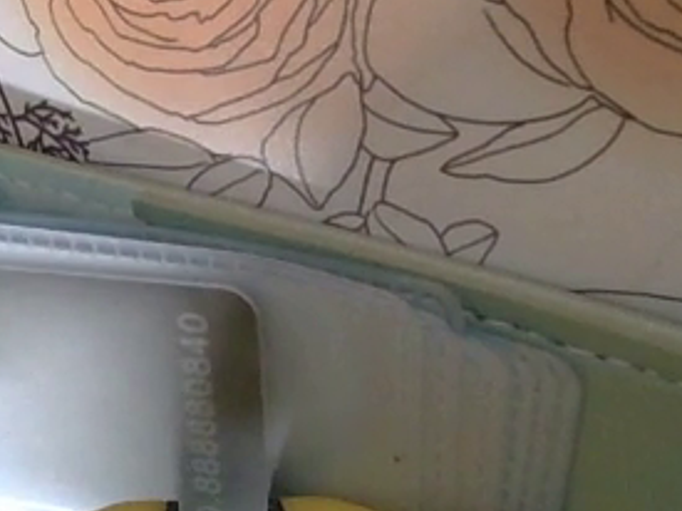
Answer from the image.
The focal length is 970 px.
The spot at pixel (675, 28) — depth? It's roughly 6.7 centimetres from the lens.
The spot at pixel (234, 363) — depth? It's roughly 8.8 centimetres from the lens.
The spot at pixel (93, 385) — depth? It's roughly 9.2 centimetres from the lens.
